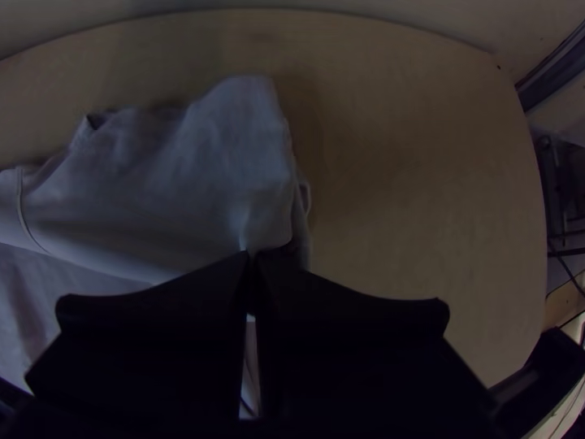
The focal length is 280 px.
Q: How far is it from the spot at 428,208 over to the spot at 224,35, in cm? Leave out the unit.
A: 21.5
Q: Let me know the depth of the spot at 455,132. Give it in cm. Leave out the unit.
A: 20.8
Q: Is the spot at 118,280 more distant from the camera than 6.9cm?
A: Yes
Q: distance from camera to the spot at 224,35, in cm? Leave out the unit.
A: 19.0
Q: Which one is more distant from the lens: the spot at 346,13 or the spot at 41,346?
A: spot at 346,13
